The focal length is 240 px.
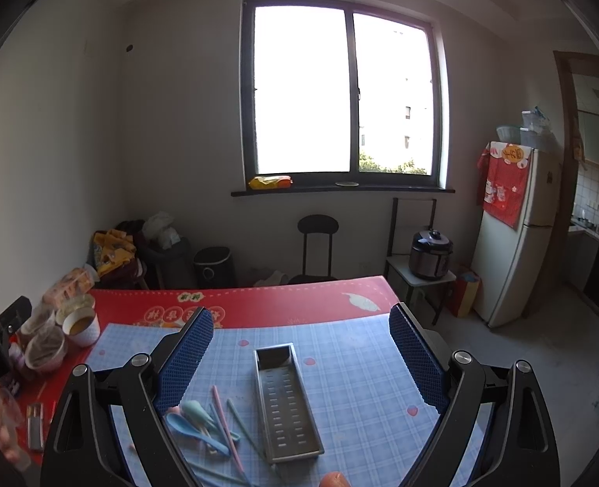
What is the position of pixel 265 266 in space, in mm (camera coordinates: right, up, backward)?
(-224, -152, -1560)

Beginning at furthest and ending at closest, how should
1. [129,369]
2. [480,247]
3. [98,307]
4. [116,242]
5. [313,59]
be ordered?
[480,247] → [313,59] → [116,242] → [98,307] → [129,369]

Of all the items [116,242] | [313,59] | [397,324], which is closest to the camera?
[397,324]

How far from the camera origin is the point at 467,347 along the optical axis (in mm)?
1236

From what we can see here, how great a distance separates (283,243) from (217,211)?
45.9 centimetres

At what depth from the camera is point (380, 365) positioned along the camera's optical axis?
49.5cm

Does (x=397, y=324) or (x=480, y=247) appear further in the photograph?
(x=480, y=247)

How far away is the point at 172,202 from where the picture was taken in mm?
1343

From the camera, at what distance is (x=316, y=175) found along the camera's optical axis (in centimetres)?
151.8

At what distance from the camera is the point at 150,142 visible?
46.56 inches

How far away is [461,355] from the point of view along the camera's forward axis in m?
0.066

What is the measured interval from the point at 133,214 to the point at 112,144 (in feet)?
1.636

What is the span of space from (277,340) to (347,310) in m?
0.232

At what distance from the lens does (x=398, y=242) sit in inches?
63.70

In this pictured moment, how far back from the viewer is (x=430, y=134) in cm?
150.2

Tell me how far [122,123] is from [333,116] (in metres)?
1.383

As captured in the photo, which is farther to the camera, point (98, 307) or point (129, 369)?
point (98, 307)

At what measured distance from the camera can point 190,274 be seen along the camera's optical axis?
148.0 centimetres

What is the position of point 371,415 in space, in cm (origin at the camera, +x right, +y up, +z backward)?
(14.5, -34.3, -37.5)

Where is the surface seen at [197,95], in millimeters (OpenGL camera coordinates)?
(-597, 872, -1129)

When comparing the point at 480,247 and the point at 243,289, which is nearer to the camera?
the point at 243,289

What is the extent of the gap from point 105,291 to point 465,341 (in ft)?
6.938

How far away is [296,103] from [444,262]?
1331 millimetres
